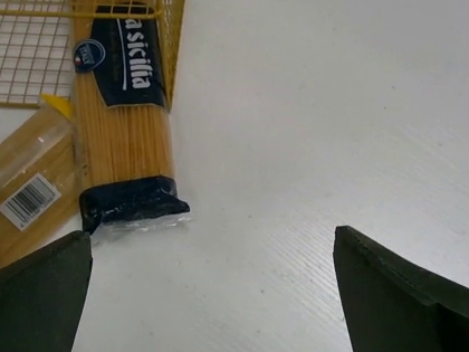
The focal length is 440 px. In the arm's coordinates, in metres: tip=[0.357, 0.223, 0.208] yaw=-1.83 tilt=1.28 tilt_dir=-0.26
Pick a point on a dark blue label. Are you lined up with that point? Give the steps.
Dark blue label: at (127, 76)
Where the gripper would land if lowered straight down: (225, 307)
Error right in the picture: about -0.072 m
Error up in the picture: about 0.168 m
Picture right, in the arm's axes = (cos(yaw), sin(yaw)) = (cos(-1.83), sin(-1.83)) = (-0.256, -0.967)
Picture up, in the arm's axes = (-sin(yaw), cos(yaw)) = (0.967, -0.256)
Move = error right * picture right + error up * picture up = -0.072 * (-0.256, -0.967) + 0.168 * (0.967, -0.256) = (0.181, 0.027) m
Target = tip + move = (0.357, 0.223) + (0.181, 0.027) = (0.538, 0.250) m
Length of the move = sqrt(0.181^2 + 0.027^2) = 0.183 m
Lined up (within 0.02 m)? 0.183 >= 0.02, so no
